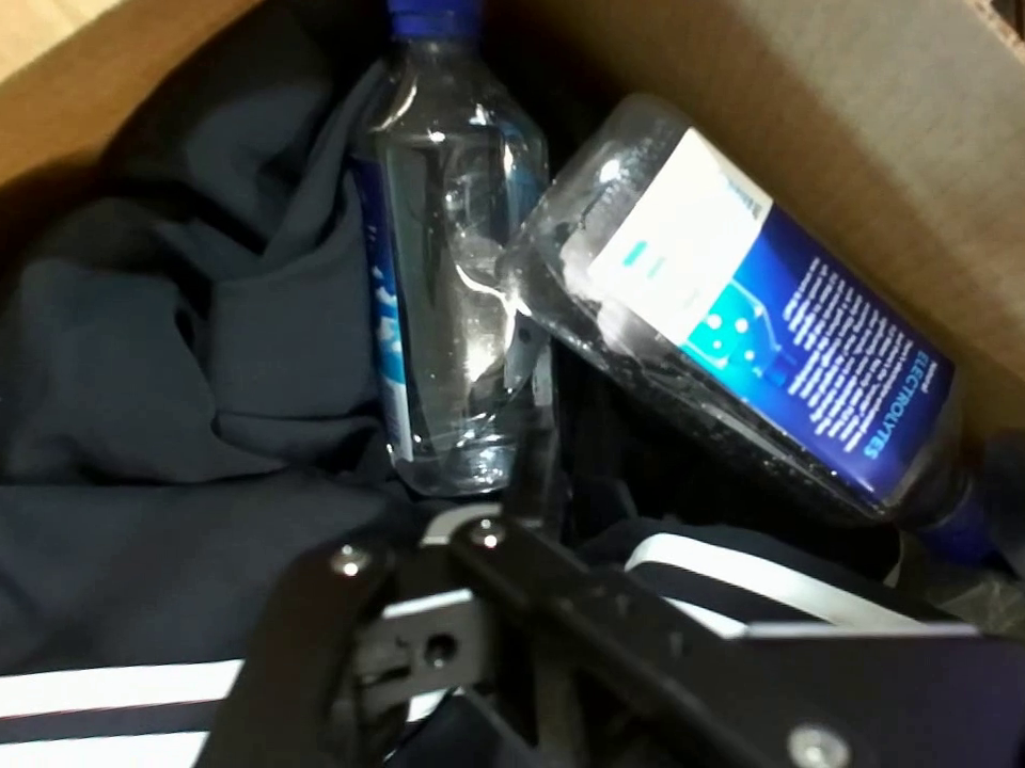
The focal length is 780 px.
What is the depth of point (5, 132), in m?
0.230
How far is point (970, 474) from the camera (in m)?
0.246
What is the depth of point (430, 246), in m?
0.256
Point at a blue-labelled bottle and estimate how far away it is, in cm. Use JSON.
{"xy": [674, 278], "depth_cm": 19.5}
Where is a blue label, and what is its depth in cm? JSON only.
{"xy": [811, 350], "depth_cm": 20.6}
